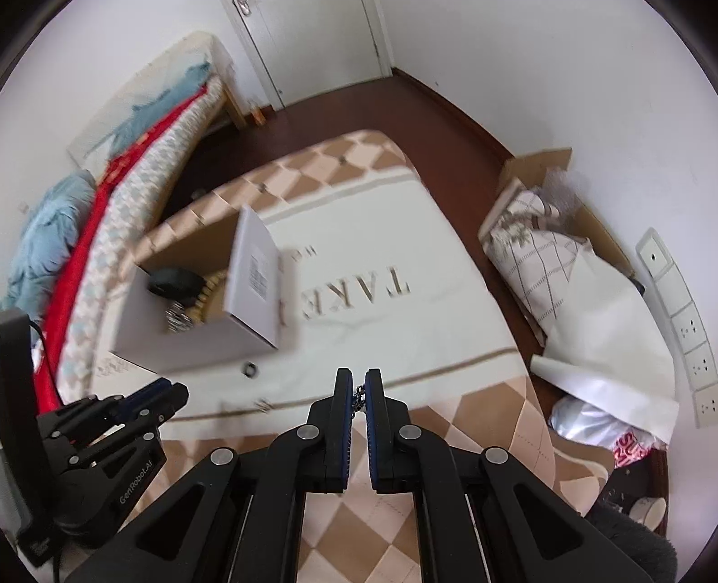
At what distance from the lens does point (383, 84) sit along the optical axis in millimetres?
1580

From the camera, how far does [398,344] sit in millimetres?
216

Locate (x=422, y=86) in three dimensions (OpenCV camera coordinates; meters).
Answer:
(0.379, -1.236, 1.317)

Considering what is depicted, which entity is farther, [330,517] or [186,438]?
[186,438]

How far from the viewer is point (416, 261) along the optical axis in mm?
251

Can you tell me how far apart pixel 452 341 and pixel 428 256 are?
0.084m

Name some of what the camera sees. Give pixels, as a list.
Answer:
- chain (359, 401)

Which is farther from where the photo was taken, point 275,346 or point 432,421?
point 275,346

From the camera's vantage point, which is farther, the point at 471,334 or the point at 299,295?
the point at 299,295

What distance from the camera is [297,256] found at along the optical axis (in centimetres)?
28.7

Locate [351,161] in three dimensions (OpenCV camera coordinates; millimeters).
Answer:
(-9, -179, 354)

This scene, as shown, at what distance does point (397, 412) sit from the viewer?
8.7cm

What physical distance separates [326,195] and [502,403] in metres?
0.290

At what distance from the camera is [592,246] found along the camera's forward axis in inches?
19.81

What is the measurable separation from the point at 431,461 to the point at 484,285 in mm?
197

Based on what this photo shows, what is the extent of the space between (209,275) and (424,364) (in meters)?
0.265

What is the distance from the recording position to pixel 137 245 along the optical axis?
0.423 metres

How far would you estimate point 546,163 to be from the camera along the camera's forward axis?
48.6 cm
